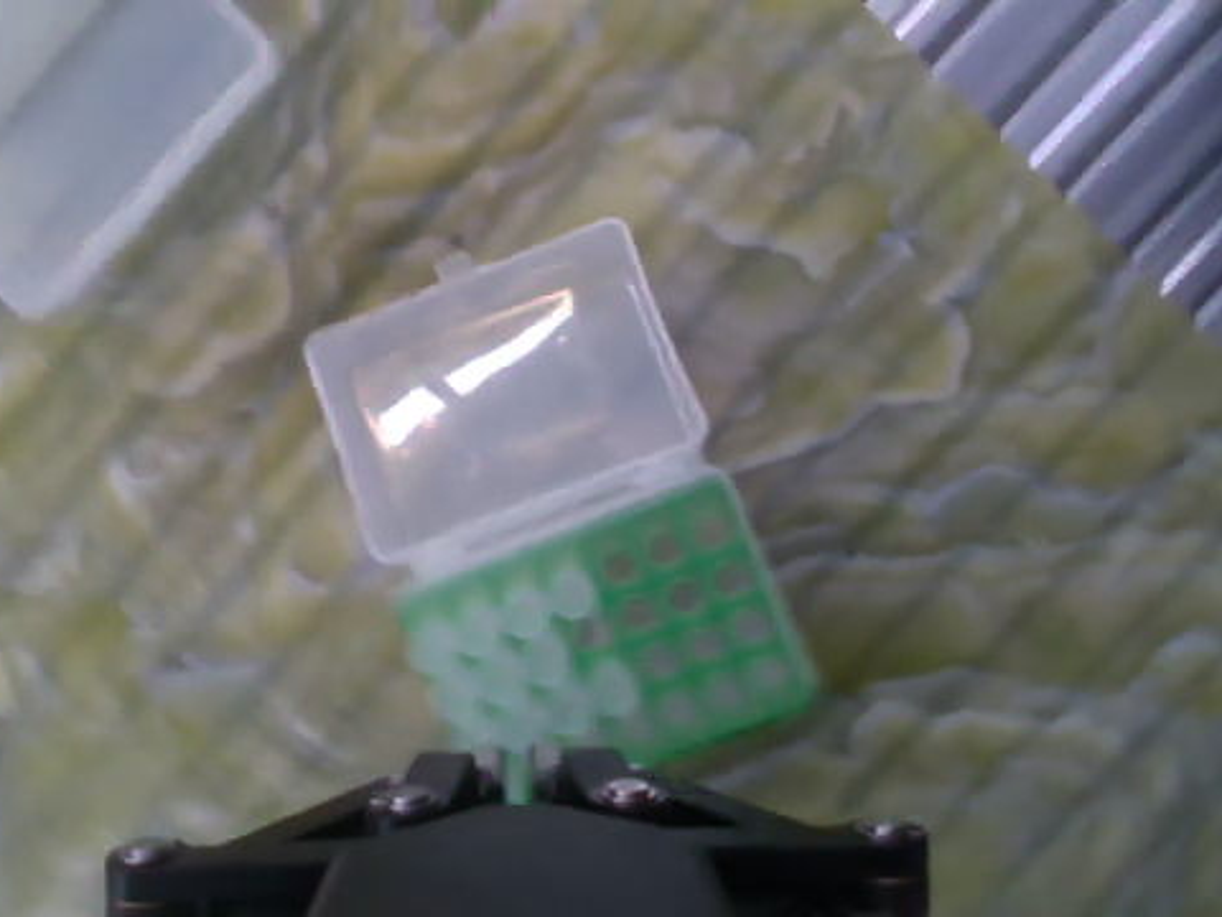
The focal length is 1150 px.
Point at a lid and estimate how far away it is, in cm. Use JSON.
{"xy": [507, 393], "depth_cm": 51.6}
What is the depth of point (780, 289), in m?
0.506
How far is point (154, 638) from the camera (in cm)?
54.1
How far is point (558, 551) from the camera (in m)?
0.392
